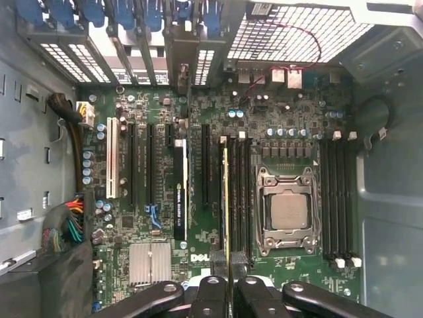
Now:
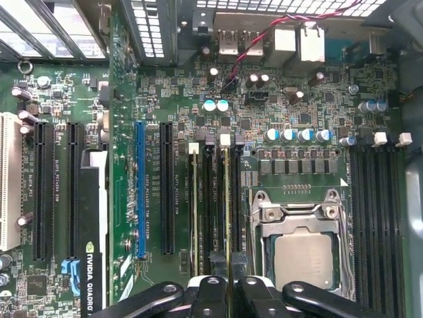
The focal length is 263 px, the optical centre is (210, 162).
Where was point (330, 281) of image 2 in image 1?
[305, 224]
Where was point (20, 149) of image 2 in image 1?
[118, 139]
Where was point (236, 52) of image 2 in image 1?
[248, 82]
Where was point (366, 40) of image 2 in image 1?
[329, 74]
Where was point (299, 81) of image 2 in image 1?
[287, 98]
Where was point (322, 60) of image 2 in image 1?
[300, 88]
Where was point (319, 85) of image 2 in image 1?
[300, 101]
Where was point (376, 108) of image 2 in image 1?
[336, 116]
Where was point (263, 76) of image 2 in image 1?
[265, 96]
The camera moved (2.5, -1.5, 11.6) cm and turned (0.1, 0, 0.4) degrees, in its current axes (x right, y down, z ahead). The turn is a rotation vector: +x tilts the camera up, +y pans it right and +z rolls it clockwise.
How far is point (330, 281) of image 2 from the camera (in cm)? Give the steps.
In image 1: (305, 224)
Lens distortion: small
With the camera's turn undone = (305, 224) rotated by (-0.1, 0, -0.4) degrees = (305, 224)
Disparity in y = 224 - 281 = -57 px
Pixels from centre = 224 - 162 = 62 px
Depth = (focal length · move down - pixels from centre · move ahead) / disparity = (263 · (-1.5) - 62 · 11.6) / (-57) = (-394.5 - 719.2) / (-57) = -1113.7 / (-57) = 19.5 cm
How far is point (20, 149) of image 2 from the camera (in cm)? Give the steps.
In image 1: (118, 139)
Lens distortion: small
With the camera's turn undone = (118, 139) rotated by (-0.1, 0, -0.4) degrees = (118, 140)
Disparity in x = 118 - 20 = 98 px
Pixels from centre = 118 - 210 = -92 px
Depth = (focal length · move right - pixels from centre · move ahead) / disparity = (263 · 2.5 - (-92) · 11.6) / 98 = (657.5 - (-1067.2)) / 98 = 1724.7 / 98 = 17.6 cm
